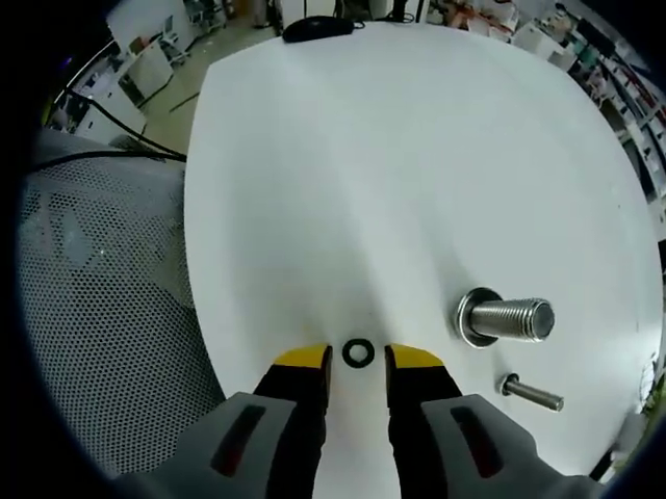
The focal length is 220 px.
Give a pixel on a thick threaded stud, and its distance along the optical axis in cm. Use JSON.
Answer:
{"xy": [507, 317], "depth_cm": 7.9}

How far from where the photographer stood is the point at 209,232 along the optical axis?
14.2 cm

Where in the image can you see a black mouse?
(317, 27)

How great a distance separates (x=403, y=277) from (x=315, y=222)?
2.57 inches

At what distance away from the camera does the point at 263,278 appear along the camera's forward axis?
0.13 m

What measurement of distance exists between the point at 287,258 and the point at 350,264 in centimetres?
4.0

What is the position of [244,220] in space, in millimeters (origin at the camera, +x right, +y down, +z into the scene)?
(-75, -20, 143)

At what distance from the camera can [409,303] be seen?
129 millimetres

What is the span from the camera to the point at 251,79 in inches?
7.47

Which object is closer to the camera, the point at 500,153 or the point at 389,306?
the point at 389,306

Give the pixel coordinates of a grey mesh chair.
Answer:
(94, 312)

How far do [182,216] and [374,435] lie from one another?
23.0 cm

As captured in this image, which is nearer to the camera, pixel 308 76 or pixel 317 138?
pixel 317 138

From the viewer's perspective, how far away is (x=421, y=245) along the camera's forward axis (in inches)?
5.41

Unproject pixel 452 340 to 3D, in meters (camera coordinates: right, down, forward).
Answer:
(0.065, 0.058, 0.123)

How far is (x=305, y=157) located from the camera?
15.5cm

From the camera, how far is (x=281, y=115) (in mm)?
168

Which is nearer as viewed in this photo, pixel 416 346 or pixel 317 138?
pixel 416 346

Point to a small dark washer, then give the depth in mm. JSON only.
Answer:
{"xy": [358, 351], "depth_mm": 122}

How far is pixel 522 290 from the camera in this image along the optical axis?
0.13 metres

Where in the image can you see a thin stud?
[532, 394]

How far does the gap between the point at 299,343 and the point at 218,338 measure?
0.06m

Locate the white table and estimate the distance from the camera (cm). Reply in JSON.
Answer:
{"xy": [364, 156], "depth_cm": 15.4}
